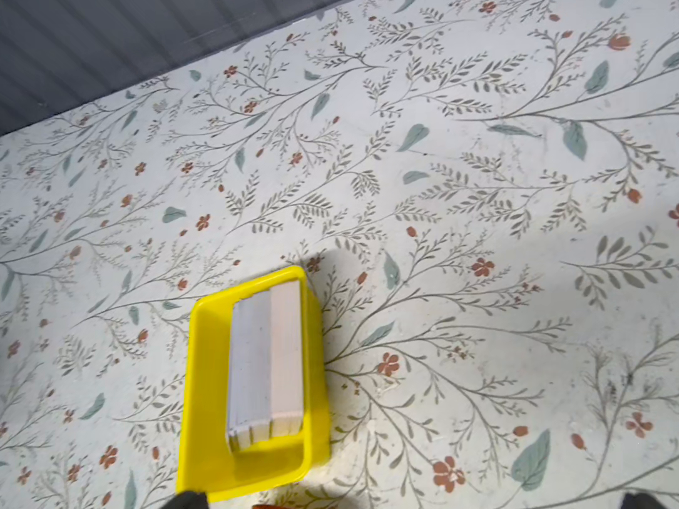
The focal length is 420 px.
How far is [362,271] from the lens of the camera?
326mm

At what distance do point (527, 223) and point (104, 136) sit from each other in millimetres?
537

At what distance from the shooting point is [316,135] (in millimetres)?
416

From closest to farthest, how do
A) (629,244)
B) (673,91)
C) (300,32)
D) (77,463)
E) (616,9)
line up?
(629,244) → (673,91) → (616,9) → (77,463) → (300,32)

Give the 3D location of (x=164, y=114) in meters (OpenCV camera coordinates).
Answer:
(-0.199, -0.155, 0.555)

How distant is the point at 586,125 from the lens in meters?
0.28

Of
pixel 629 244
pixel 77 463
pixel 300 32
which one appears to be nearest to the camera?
pixel 629 244

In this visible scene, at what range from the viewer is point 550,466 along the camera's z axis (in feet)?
0.69

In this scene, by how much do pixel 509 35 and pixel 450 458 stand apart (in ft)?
1.07

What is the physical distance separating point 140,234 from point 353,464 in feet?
1.07

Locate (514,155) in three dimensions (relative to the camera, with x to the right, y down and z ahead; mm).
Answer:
(133, -70, 304)

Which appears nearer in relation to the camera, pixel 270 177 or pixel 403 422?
pixel 403 422

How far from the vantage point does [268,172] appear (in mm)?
425

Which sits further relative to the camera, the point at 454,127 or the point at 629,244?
the point at 454,127

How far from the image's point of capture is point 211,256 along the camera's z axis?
41.3 cm

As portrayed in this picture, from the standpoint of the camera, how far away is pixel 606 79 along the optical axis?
11.52 inches

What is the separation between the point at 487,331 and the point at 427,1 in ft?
1.07

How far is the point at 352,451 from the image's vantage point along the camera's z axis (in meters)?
0.27

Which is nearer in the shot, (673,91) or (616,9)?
(673,91)

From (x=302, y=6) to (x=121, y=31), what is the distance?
0.23m

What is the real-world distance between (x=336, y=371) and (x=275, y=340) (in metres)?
0.05

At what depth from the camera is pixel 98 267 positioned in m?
0.48

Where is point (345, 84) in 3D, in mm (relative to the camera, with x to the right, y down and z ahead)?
(10, -155, 427)
